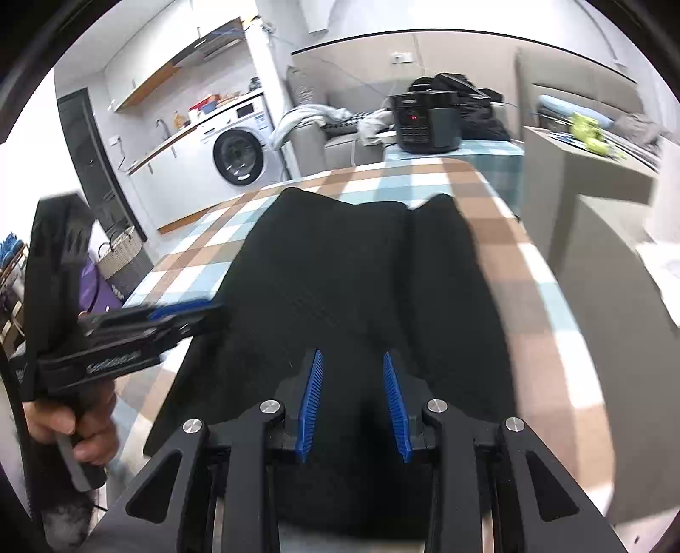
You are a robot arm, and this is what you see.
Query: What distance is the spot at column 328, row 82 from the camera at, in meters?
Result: 1.876 m or so.
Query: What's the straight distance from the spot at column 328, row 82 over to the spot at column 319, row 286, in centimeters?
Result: It's about 260.7 cm.
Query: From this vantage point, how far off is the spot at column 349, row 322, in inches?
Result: It's about 7.6 in away.
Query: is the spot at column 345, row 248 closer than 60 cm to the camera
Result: Yes.
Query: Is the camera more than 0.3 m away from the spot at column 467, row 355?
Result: No.
